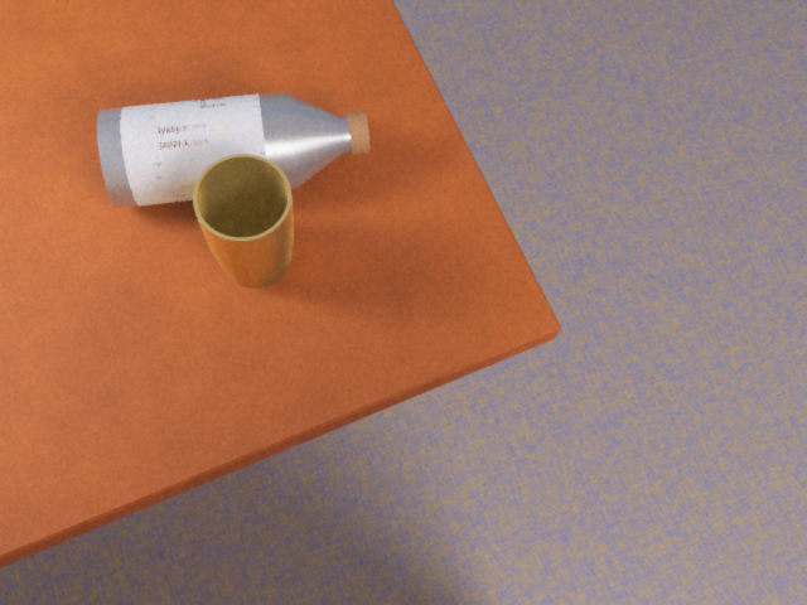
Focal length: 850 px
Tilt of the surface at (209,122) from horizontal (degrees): 0
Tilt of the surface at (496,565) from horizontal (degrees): 0
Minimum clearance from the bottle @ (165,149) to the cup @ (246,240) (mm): 9
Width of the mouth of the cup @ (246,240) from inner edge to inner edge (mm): 55
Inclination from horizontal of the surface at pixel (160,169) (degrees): 48
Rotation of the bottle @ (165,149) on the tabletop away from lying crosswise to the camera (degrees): 9
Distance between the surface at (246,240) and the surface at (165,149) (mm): 102
